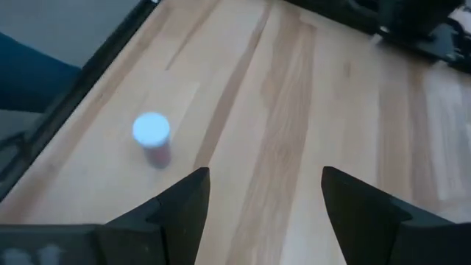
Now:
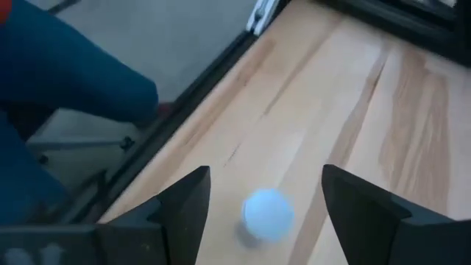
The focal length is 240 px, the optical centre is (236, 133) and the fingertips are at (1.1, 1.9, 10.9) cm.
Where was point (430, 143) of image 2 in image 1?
[298, 77]
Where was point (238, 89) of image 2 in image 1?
[141, 52]
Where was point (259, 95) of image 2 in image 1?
[159, 56]
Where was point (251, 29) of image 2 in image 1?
out of view
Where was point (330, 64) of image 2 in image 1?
[222, 23]
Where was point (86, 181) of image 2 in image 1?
[5, 143]
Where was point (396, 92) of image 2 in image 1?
[276, 40]
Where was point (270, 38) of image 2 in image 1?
[168, 4]
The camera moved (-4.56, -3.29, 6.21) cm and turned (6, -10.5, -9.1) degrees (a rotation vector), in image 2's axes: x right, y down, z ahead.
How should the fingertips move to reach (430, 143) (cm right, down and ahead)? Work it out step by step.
In image 1: (298, 77)
Lens distortion: small
With the camera's turn undone = (298, 77) rotated by (-6, 10.5, 9.1) degrees = (353, 115)
Parallax in x = 353 − 430 = -77 px
Pixels from centre = 353 − 236 = 117 px
Depth = (focal length × move right − pixels from centre × move ahead) / parallax = (240 × (-4.56) − 117 × 6.21) / (-77) = (-1094.4 − 726.57) / (-77) = -1820.97 / (-77) = 23.6 cm
Right of the camera ≈ 19.3 cm
Down from the camera ≈ 0.9 cm
From the fingertips = (right, down, depth) − fingertips = (19.3, 0.9, 23.6) − (1.1, 1.9, 10.9) = (18.2, -1.0, 12.7) cm
If I closed now, would that point be between the fingertips? no
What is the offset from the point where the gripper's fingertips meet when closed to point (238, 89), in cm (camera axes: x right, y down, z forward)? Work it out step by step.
In image 1: (141, 52)
Lens distortion: small
With the camera's turn undone = (141, 52) rotated by (-6, 10.5, 9.1) degrees = (202, 73)
Parallax in x = 202 − 238 = -36 px
Pixels from centre = 202 − 236 = -34 px
Depth = (focal length × move right − pixels from centre × move ahead) / parallax = (240 × (-4.56) − (-34) × 6.21) / (-36) = (-1094.4 − (-211.14)) / (-36) = -883.26 / (-36) = 24.5 cm
Right of the camera = (x − centre x) × depth / focal length = (238 − 236) × 24.5 / 240 = 0.2 cm
Down from the camera = (y − centre y) × depth / focal length = (89 − 133) × 24.5 / 240 = -4.5 cm
From the fingertips = (right, down, depth) − fingertips = (0.2, -4.5, 24.5) − (1.1, 1.9, 10.9) = (-0.9, -6.4, 13.6) cm
If I closed now, would that point be between the fingertips? no
